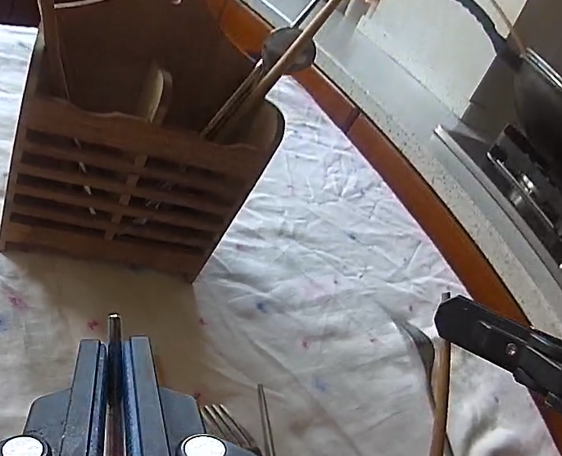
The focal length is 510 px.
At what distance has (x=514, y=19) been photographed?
34.13 inches

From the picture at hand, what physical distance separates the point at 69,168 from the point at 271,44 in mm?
146

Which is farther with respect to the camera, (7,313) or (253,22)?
(253,22)

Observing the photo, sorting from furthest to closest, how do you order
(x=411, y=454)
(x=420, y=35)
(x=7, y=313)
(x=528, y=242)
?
(x=420, y=35) > (x=528, y=242) > (x=411, y=454) > (x=7, y=313)

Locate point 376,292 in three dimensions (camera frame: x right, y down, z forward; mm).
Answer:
(92, 59, 470)

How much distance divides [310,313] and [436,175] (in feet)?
1.185

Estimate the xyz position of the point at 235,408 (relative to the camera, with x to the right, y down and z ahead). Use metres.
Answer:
(-0.023, 0.111, 0.299)

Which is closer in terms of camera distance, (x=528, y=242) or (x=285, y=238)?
(x=285, y=238)

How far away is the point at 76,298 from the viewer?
11.46 inches

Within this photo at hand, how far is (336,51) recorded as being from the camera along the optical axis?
0.869m

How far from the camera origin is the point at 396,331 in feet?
1.457

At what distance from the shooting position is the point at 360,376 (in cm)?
37.9

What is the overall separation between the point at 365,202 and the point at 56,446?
1.760 feet

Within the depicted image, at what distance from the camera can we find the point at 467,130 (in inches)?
36.64

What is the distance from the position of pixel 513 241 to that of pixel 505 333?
47.7 centimetres

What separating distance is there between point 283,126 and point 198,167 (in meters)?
0.055

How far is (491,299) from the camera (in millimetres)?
604

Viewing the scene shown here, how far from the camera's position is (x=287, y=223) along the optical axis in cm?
47.5

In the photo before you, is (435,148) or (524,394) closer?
(524,394)

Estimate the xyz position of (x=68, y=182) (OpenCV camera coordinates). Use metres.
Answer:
(-0.120, -0.027, 0.269)

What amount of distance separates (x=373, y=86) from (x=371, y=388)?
563 millimetres

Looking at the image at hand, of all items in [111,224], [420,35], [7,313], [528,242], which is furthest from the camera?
[420,35]

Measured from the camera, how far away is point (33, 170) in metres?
0.255
